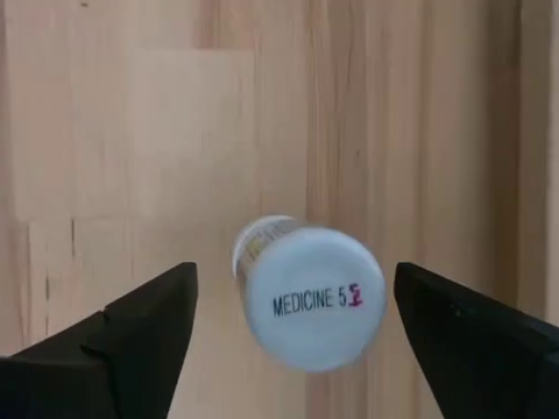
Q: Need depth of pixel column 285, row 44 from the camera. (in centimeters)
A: Approximately 15.0 cm
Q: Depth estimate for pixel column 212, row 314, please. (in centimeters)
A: Approximately 15.1 cm
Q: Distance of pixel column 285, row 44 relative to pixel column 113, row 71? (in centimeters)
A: Approximately 6.8 cm
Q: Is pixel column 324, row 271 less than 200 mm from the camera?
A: Yes
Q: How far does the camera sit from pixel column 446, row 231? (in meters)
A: Approximately 0.163 m
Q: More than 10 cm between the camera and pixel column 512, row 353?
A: No
